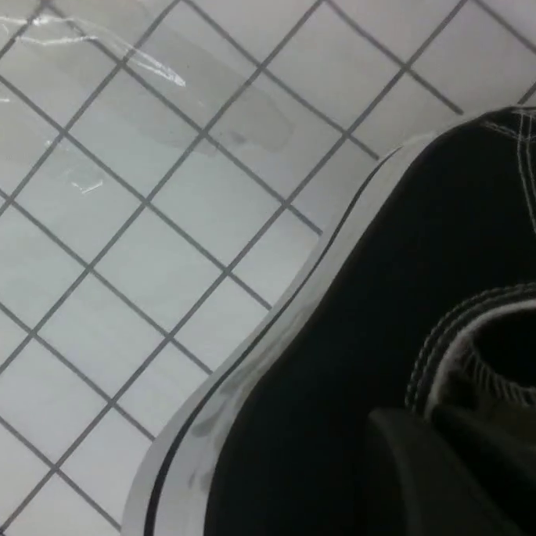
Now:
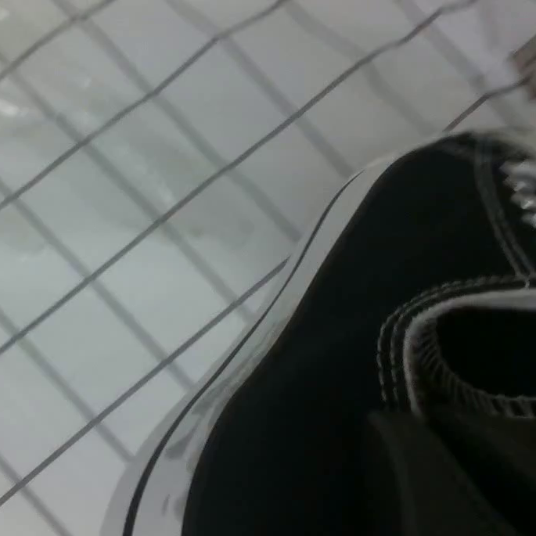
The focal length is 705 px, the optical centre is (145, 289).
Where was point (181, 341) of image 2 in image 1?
[237, 251]
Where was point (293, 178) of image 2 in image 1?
[336, 66]
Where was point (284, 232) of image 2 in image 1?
[333, 124]
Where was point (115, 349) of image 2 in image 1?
[182, 266]
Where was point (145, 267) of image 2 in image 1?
[199, 182]
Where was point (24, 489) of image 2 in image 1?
[116, 405]
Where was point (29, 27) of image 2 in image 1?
out of view
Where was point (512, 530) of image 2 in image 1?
on the gripper
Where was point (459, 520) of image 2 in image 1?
on the gripper
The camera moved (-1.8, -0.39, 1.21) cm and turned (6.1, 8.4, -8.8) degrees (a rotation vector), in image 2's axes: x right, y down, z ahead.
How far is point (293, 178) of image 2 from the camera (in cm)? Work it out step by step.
Same point in image 1: (336, 66)
Lens distortion: small
Corrected for the turn = (336, 66) rotated by (-6.1, -8.4, 8.8) degrees = (250, 174)
Shift in x = 250 − 293 = -43 px
Pixels from centre = 250 − 145 = 105 px
Depth = (focal length × move right − pixels from centre × move ahead) / shift = (705 × (-1.8) − 105 × 1.21) / (-43) = (-1269 − 127.05) / (-43) = -1396.05 / (-43) = 32.5 cm
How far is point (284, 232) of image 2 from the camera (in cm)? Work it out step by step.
Same point in image 1: (333, 124)
Lens distortion: small
Corrected for the turn = (333, 124) rotated by (-6.1, -8.4, 8.8) degrees = (240, 226)
Shift in x = 240 − 284 = -44 px
Pixels from centre = 240 − 145 = 95 px
Depth = (focal length × move right − pixels from centre × move ahead) / shift = (705 × (-1.8) − 95 × 1.21) / (-44) = (-1269 − 114.95) / (-44) = -1383.95 / (-44) = 31.5 cm
